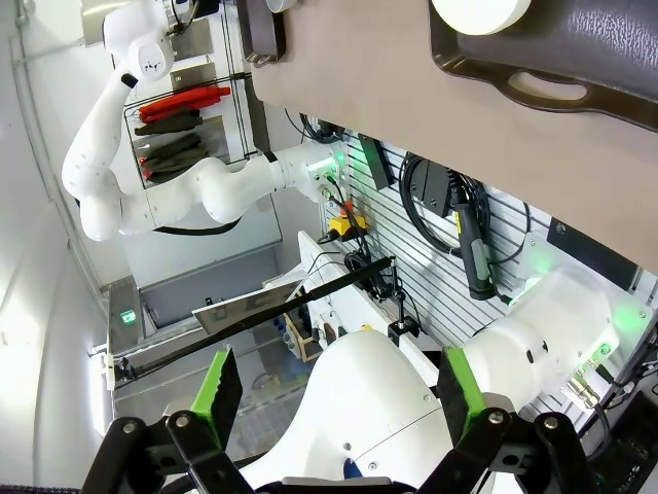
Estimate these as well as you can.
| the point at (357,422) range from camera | 13.9 inches. |
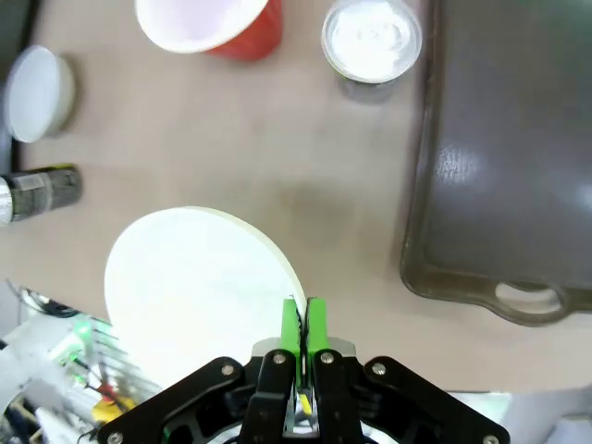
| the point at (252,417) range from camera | 3.0 inches. |
